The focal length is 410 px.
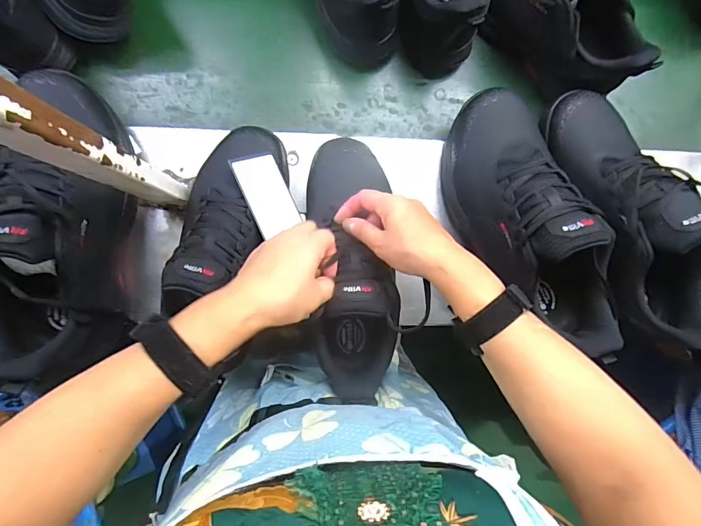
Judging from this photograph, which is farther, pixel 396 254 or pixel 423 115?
pixel 423 115

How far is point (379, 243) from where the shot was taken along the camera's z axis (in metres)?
0.37

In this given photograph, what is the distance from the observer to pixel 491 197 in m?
0.45

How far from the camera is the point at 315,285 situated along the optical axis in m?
0.33

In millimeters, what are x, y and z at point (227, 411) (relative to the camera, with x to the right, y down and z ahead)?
(-138, 167, 463)

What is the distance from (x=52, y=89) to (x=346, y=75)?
0.33 meters

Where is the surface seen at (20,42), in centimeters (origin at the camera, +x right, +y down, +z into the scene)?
(-33.3, -22.2, 41.6)

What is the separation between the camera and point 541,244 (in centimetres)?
39.3

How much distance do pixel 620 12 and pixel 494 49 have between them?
0.483ft

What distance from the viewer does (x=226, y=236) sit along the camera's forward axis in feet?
1.32

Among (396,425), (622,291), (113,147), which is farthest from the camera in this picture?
(622,291)

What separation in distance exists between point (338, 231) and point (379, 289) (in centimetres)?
7.2

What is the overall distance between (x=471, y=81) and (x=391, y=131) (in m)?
0.14

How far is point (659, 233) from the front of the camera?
1.332 feet

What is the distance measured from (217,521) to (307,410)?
0.16m

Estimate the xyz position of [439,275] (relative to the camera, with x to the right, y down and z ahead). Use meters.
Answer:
(0.072, 0.010, 0.334)

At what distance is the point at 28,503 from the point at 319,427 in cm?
16.0

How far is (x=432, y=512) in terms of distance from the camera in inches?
6.64

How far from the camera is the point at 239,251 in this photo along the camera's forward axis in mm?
403

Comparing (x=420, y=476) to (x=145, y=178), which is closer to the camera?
(x=420, y=476)

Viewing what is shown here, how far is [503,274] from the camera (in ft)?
1.50

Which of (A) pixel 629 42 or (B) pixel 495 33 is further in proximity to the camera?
(B) pixel 495 33

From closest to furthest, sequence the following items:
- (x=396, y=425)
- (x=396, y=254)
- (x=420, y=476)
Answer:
(x=420, y=476), (x=396, y=425), (x=396, y=254)
